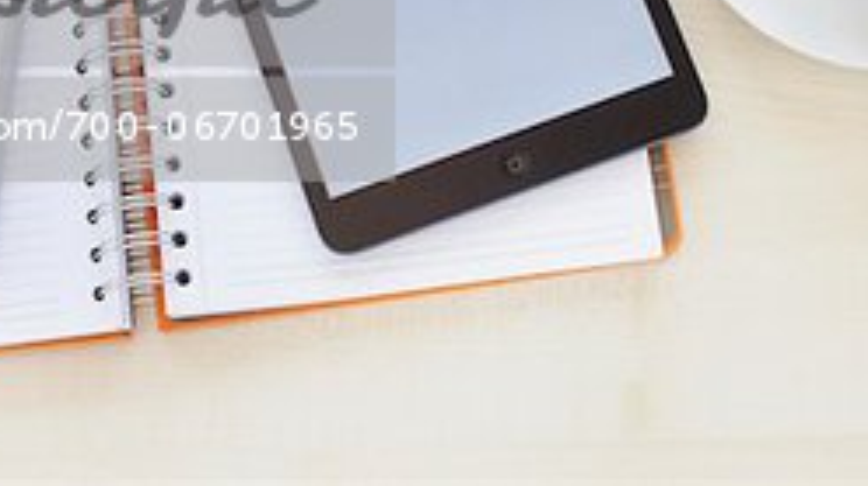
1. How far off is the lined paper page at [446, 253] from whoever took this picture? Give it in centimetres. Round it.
86 cm
